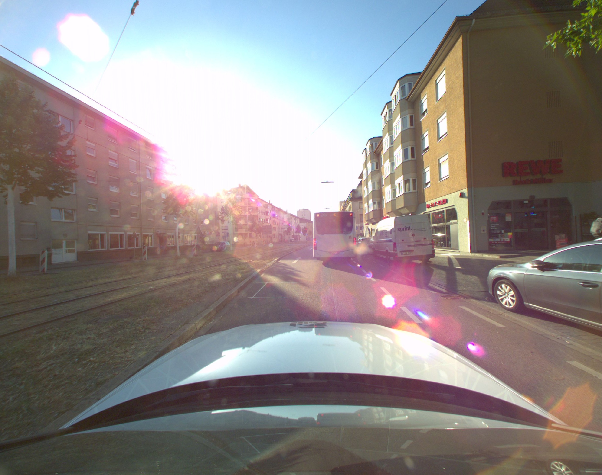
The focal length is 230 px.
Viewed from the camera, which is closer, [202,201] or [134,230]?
[134,230]

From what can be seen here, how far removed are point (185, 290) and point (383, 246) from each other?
10.2 m

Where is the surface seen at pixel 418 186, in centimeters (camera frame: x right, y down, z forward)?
(973, -420, 1937)

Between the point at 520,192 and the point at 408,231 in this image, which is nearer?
the point at 408,231

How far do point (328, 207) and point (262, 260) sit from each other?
41422mm

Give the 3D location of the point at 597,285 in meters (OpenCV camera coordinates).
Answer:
(3.83, 0.64, 2.96)

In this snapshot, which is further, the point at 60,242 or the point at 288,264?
the point at 60,242

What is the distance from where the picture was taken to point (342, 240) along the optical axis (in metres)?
12.9

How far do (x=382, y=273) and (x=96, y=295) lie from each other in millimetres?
9874

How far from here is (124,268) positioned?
12.8 metres

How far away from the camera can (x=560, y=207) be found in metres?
12.6

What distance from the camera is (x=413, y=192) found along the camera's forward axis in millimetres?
19555

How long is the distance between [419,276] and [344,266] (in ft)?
13.8

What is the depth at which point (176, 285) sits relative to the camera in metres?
7.68

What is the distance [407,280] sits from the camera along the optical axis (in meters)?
7.87

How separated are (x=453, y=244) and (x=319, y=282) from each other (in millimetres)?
11324

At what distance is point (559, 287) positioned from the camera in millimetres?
3424

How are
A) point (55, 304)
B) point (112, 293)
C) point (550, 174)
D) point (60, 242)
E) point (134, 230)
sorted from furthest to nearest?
point (134, 230), point (60, 242), point (550, 174), point (112, 293), point (55, 304)

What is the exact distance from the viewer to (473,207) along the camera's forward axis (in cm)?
1280

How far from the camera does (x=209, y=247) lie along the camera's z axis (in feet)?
145

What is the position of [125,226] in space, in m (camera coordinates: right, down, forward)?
(-20.42, -1.06, 25.55)

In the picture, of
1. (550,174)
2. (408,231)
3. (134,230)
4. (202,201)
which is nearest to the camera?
(408,231)

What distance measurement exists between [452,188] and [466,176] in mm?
1474
